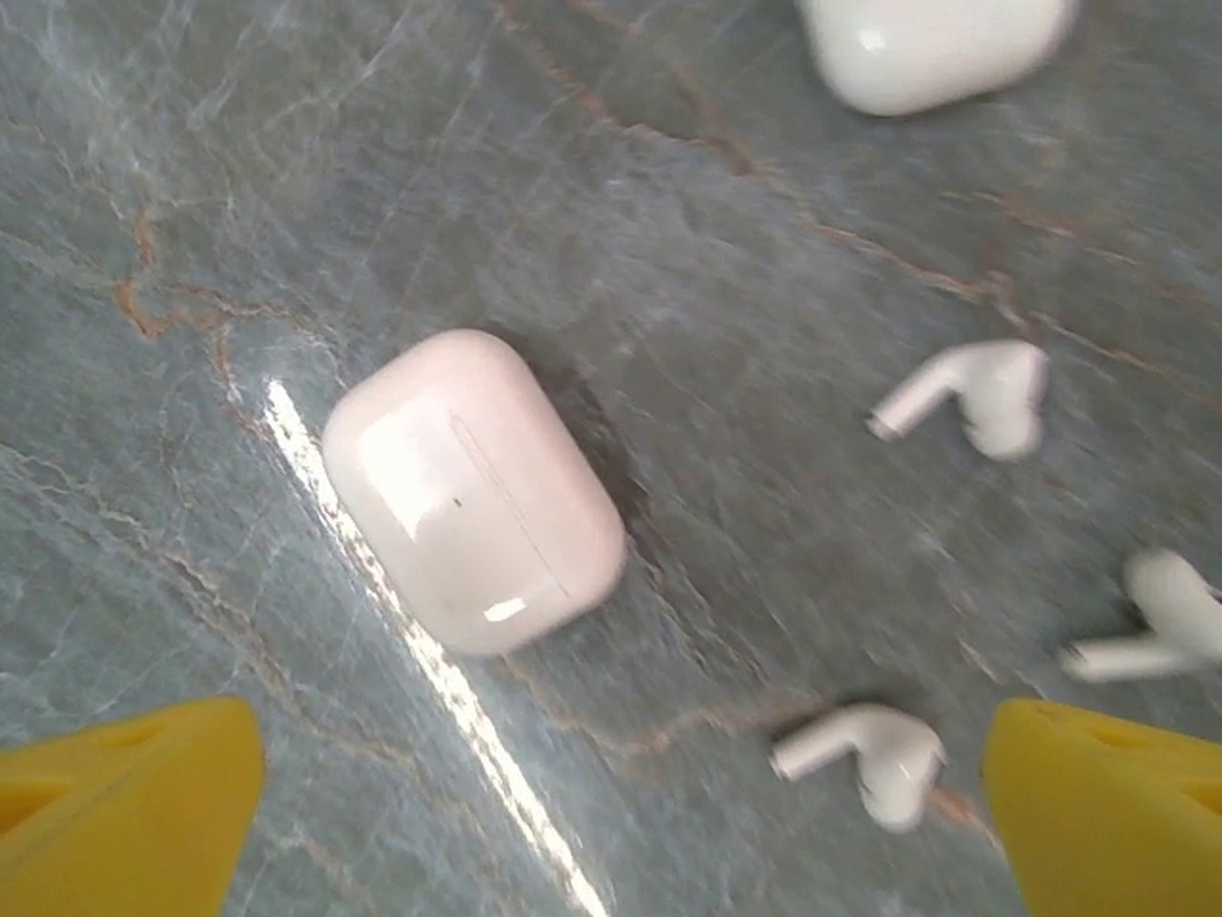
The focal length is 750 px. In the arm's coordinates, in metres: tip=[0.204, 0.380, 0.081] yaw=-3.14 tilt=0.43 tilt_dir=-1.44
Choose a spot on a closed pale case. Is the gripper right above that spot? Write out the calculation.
Closed pale case: at (474, 490)
Going straight down, the gripper lands at: (638, 611)
Error right in the picture ≈ -0.030 m
Error up in the picture ≈ 0.027 m
Picture right, in the arm's axes = (cos(yaw), sin(yaw)) = (cos(-3.14), sin(-3.14)) = (-1.000, -0.002)
Picture up, in the arm's axes = (-sin(yaw), cos(yaw)) = (0.002, -1.000)
Move = error right × picture right + error up × picture up = -0.030 × (-1.000, -0.002) + 0.027 × (0.002, -1.000) = (0.030, -0.027) m
New position = tip + move = (0.204, 0.380) + (0.030, -0.027) = (0.234, 0.353) m
Distance to move = √(0.030² + (-0.027)²) = 0.040 m
Lined up (within 0.02 m)? 0.040 ≥ 0.02, so no
